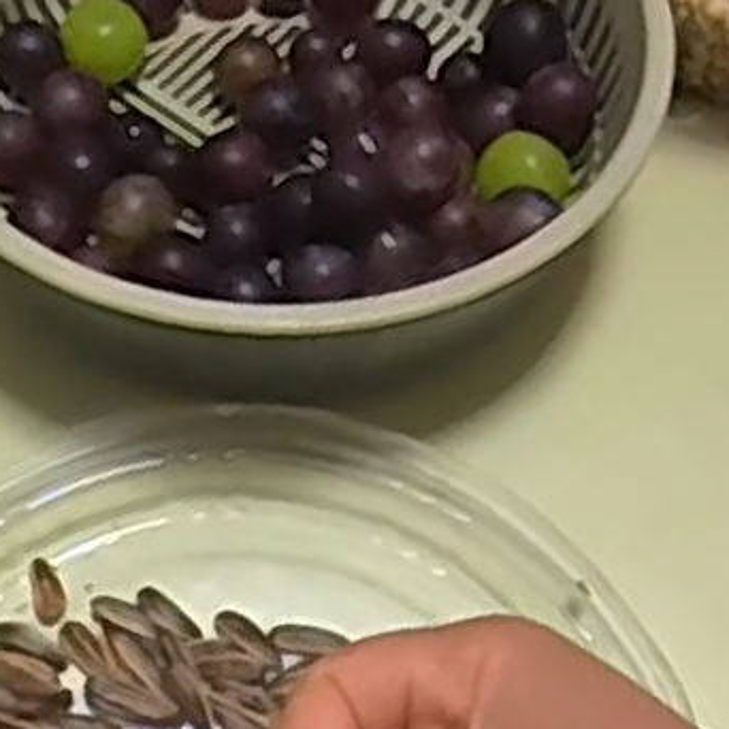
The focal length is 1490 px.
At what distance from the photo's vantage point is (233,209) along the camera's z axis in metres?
0.463

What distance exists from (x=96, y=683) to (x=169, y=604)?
0.030 metres

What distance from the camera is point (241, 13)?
20.94 inches

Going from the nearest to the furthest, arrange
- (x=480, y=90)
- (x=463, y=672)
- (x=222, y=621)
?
(x=463, y=672) < (x=222, y=621) < (x=480, y=90)

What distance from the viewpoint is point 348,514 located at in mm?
429

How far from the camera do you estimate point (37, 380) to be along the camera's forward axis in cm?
44.7

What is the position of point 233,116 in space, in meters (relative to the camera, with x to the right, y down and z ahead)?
(-0.044, -0.084, 0.504)

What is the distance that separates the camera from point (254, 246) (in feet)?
1.514

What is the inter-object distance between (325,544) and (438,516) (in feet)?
0.109

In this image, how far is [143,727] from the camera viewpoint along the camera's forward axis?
390 millimetres

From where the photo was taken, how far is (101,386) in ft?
1.456

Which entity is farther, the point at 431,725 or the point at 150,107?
the point at 150,107

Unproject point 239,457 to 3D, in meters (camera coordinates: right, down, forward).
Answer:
(-0.036, 0.027, 0.428)

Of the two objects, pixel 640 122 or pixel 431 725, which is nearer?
pixel 431 725

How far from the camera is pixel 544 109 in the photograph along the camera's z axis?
47.3cm

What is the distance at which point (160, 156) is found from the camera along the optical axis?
471mm

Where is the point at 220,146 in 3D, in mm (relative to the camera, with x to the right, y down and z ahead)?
(-45, -68, 465)

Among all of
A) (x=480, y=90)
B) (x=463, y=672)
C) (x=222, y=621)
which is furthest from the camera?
(x=480, y=90)

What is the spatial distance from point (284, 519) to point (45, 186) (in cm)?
12.9

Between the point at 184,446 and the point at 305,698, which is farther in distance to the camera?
the point at 184,446

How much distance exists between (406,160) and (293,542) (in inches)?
4.67

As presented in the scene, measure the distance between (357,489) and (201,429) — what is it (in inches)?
1.88

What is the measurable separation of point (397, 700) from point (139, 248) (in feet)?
0.600
